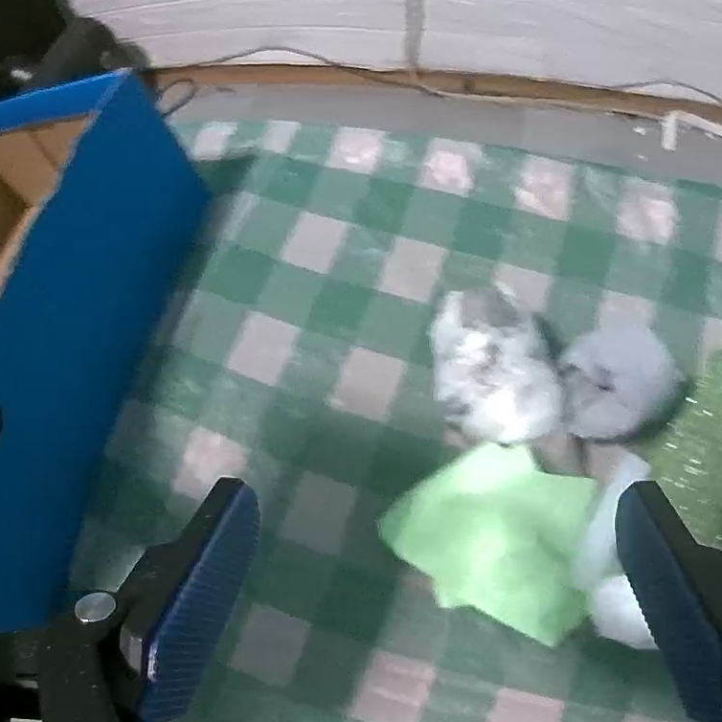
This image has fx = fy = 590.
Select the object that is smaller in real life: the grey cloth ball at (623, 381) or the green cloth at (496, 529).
The grey cloth ball.
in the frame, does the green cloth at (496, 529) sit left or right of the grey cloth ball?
Left.
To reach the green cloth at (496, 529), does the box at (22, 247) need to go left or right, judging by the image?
Right.
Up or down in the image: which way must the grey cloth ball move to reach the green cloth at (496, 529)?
Down.
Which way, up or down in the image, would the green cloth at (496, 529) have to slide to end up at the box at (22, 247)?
Up.
